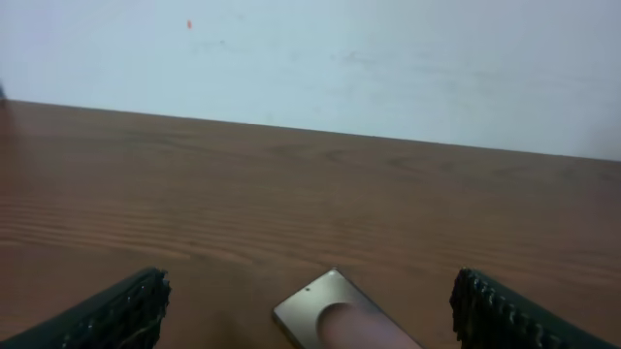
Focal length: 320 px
In this image, the depth of point x=99, y=276 is roughly 29 cm.
Measured from the camera, the closer of point x=195, y=278 and point x=205, y=63 is point x=195, y=278.
The 3D distance between point x=195, y=278 and point x=99, y=276 comes to 9 cm.
